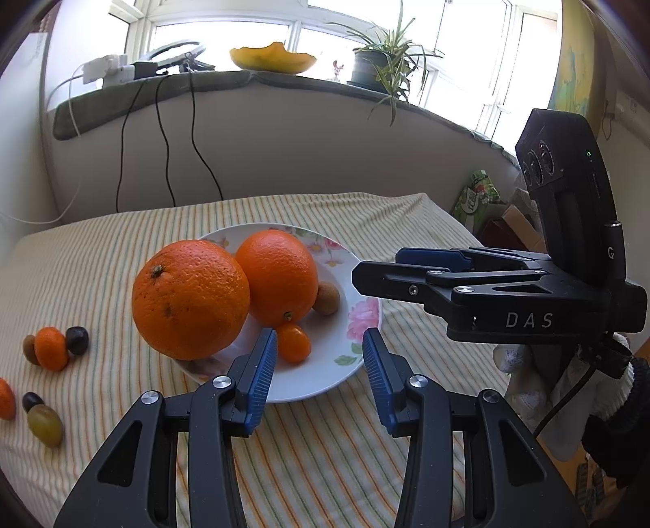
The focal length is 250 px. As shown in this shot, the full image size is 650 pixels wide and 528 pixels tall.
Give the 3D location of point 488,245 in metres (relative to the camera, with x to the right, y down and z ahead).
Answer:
(0.580, -0.083, 0.723)

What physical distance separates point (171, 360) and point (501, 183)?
1.17 meters

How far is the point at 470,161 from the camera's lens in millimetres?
663

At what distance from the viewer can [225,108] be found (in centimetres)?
35.8

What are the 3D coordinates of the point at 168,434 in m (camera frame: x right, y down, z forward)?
(-0.051, 0.055, 0.058)

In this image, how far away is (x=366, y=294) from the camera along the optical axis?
0.14 meters

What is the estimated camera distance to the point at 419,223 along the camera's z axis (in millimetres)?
381

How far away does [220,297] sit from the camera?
4.65 inches

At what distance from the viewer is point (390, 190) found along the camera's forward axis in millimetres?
643

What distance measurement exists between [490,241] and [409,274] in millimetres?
807

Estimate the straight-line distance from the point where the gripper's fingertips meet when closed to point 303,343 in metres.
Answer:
0.04

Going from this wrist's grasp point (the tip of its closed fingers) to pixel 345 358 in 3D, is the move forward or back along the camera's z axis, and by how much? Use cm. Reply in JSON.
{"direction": "forward", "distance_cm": 2.9}

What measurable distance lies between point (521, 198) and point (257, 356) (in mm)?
1290

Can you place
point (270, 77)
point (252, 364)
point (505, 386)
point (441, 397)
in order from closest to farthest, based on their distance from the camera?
point (441, 397) < point (252, 364) < point (505, 386) < point (270, 77)

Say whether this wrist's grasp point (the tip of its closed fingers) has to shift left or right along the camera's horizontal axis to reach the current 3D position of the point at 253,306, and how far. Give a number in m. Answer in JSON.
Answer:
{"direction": "left", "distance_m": 0.045}

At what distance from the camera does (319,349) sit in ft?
0.58

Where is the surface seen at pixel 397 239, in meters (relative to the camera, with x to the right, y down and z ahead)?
(0.109, -0.043, 0.338)

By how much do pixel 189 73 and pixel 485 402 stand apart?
1.754ft

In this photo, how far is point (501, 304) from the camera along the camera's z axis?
0.241ft

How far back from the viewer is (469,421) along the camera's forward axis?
6.1cm

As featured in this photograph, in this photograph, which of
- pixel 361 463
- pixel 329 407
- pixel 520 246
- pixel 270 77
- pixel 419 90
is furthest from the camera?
pixel 419 90

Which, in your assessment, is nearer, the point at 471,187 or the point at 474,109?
the point at 471,187

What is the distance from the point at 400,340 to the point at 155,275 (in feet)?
0.65

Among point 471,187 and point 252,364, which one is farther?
point 471,187

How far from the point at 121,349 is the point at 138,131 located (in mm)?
384

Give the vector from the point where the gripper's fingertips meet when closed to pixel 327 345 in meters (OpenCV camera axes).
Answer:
(0.005, 0.021, 0.048)

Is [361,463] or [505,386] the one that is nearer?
[361,463]
